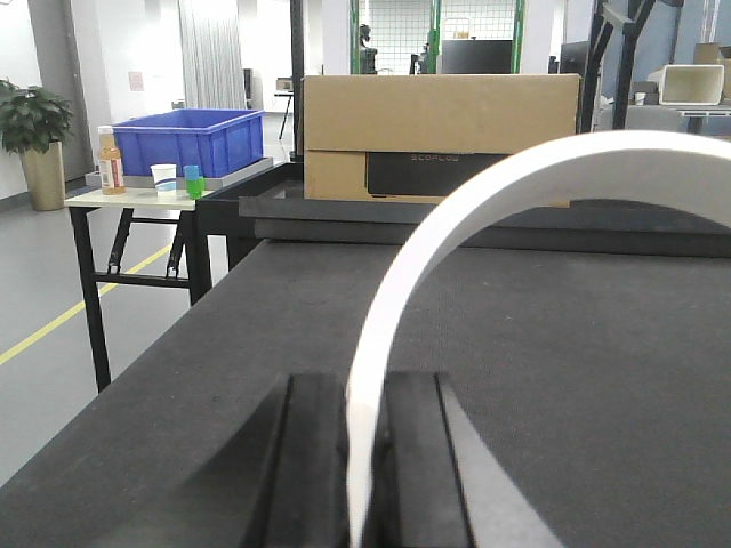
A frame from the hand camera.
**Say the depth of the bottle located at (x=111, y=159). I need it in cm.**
I'd say 148.3 cm.

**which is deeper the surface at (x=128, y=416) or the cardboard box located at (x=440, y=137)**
the cardboard box located at (x=440, y=137)

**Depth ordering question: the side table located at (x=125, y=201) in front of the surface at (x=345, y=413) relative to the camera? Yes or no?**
no

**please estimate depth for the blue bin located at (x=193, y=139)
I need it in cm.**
It's roughly 154.9 cm from the lens.

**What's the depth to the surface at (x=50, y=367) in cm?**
It's 202.0 cm away.

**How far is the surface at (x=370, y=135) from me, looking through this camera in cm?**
About 95.7 cm.

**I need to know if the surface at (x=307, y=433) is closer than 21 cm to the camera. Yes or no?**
yes

